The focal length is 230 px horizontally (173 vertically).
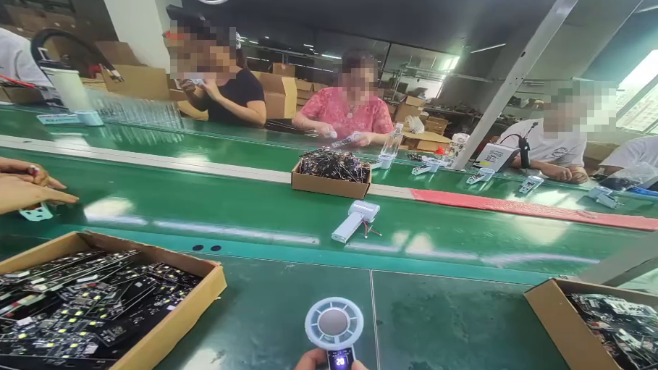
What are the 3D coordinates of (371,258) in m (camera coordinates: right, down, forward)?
(0.078, 0.182, 0.398)

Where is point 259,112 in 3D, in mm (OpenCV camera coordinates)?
(-355, -487, 1281)

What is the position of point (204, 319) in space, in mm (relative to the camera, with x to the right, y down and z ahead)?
(-156, 225, 273)

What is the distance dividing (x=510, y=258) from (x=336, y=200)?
1.467ft

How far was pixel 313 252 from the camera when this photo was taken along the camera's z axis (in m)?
0.408

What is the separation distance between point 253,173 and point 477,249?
24.43 inches

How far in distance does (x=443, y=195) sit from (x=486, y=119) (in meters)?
0.462

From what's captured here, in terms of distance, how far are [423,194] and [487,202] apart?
22.8 cm

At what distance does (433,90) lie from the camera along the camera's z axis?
24.351ft

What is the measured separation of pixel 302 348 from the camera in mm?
249

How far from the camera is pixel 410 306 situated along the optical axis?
30.8 cm

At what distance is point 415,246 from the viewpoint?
454 millimetres

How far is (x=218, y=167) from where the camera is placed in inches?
27.44

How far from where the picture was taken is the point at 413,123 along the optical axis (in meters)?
3.301

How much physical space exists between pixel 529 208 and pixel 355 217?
2.135 ft

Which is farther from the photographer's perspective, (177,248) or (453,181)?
(453,181)

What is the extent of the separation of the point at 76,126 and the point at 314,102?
3.005 feet

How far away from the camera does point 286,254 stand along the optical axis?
0.398 meters

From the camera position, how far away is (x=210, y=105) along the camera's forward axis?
147.6cm
